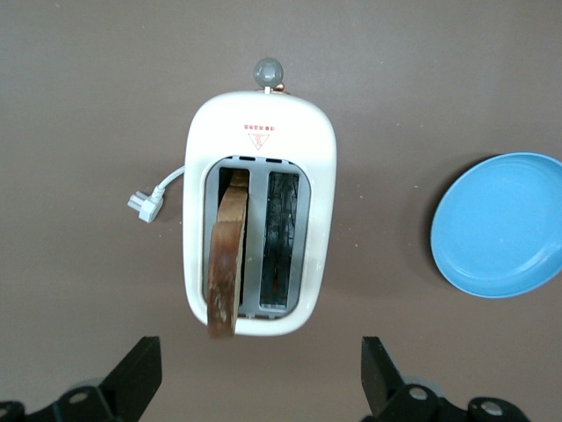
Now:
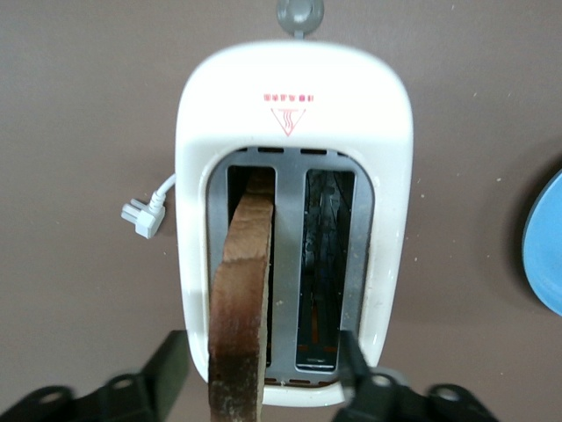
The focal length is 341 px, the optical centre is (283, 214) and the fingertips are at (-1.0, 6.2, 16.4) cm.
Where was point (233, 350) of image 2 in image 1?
[222, 268]
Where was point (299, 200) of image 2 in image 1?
[264, 190]
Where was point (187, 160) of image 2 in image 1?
[194, 162]
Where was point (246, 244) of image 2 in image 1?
[230, 213]
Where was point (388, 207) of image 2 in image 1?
[319, 197]
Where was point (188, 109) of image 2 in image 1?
[196, 130]
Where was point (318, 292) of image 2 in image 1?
[279, 264]
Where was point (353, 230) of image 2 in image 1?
[298, 213]
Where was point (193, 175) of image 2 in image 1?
[198, 172]
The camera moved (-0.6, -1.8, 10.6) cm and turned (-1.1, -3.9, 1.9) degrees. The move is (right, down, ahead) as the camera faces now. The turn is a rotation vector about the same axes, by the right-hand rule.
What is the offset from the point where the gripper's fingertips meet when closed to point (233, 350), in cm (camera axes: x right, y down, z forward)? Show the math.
Same point in image 1: (222, 268)
Lens distortion: small
Without the rotation = (222, 268) rotated by (1.1, 3.9, -1.9) degrees = (248, 262)
Parallax in y = 262 − 350 = -88 px
Pixels from centre = 262 − 214 = 48 px
Depth = (focal length × move down − pixels from centre × move ahead) / parallax = (341 × (-1.8) − 48 × 10.6) / (-88) = (-613.8 − 508.8) / (-88) = -1122.6 / (-88) = 12.8 cm
Right of the camera = (x − centre x) × depth / focal length = (233 − 283) × 12.8 / 341 = -1.9 cm
Down from the camera = (y − centre y) × depth / focal length = (350 − 214) × 12.8 / 341 = 5.1 cm
Offset = (right, down, depth) − fingertips = (-1.9, 5.1, 12.8) − (-1.0, 6.2, 16.4) = (-0.9, -1.1, -3.6) cm
Would the fingertips close on that exact spot? maybe
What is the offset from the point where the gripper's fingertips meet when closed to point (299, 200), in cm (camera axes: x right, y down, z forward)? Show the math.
Same point in image 1: (264, 190)
Lens distortion: small, but there's too little parallax to triangulate reliably
Depth ≈ 18.4 cm
Right of the camera = (x − centre x) × depth / focal length = (299 − 283) × 18.4 / 341 = 0.9 cm
Down from the camera = (y − centre y) × depth / focal length = (200 − 214) × 18.4 / 341 = -0.8 cm
Offset = (right, down, depth) − fingertips = (0.9, -0.8, 18.4) − (-1.0, 6.2, 16.4) = (1.9, -7.0, 2.0) cm
Would the fingertips close on that exact spot? no
